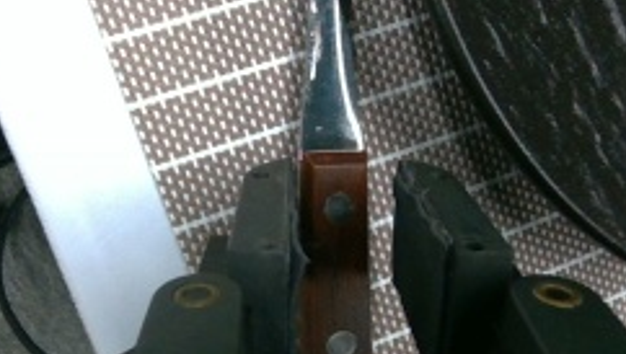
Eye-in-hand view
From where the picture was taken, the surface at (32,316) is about 67.0 cm away.
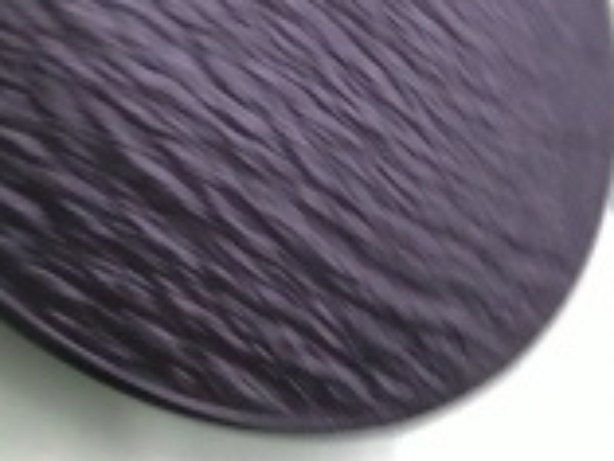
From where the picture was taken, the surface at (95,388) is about 14.8 cm away.
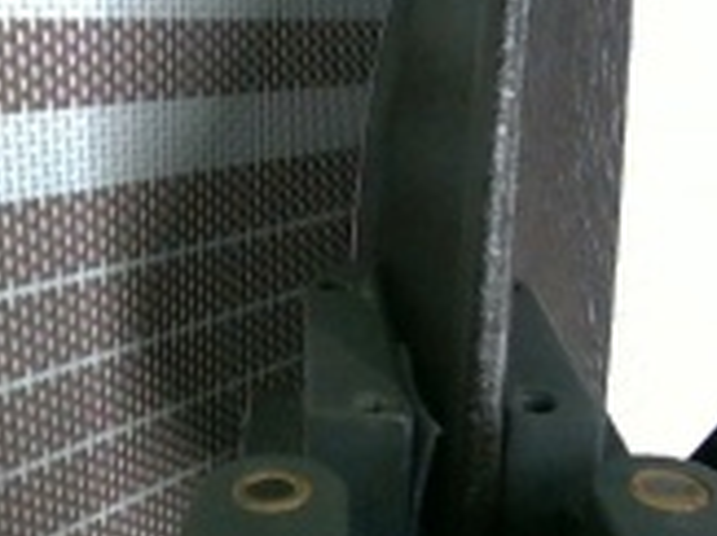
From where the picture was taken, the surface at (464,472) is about 7.9 cm away.
